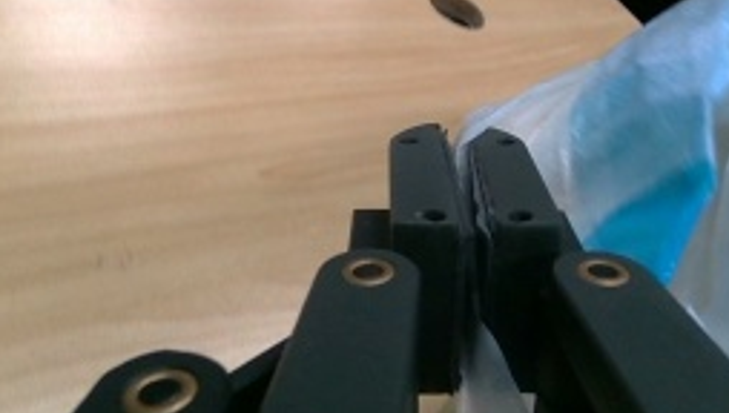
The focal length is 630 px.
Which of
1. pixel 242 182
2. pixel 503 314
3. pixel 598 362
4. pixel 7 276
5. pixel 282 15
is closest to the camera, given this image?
pixel 598 362

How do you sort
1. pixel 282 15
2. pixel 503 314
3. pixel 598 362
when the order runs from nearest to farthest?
pixel 598 362
pixel 503 314
pixel 282 15

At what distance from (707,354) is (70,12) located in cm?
34.4

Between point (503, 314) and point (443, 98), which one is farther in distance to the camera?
point (443, 98)

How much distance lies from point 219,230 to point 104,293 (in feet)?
0.18

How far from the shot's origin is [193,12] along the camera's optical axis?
364 millimetres

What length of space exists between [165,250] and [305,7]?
0.21m

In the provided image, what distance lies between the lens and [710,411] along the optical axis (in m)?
0.06

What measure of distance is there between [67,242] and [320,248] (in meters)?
0.10

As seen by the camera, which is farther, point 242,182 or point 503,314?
point 242,182

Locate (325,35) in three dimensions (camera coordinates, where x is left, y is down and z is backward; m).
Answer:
(0.024, -0.109, -0.398)

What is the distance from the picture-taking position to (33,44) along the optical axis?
0.999 ft

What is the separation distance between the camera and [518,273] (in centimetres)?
8.5

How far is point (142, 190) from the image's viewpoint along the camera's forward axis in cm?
27.5

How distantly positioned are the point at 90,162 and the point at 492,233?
233mm

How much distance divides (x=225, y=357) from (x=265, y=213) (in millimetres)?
74

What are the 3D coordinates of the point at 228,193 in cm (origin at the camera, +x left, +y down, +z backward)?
(6.2, -0.6, -29.1)

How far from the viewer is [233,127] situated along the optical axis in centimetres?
31.9

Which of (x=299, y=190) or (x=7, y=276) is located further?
(x=299, y=190)

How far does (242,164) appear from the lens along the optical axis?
0.30 metres

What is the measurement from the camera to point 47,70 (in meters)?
0.30

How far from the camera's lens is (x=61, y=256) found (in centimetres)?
24.4

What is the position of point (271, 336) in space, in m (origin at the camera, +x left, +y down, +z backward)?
(0.037, 0.052, -0.254)
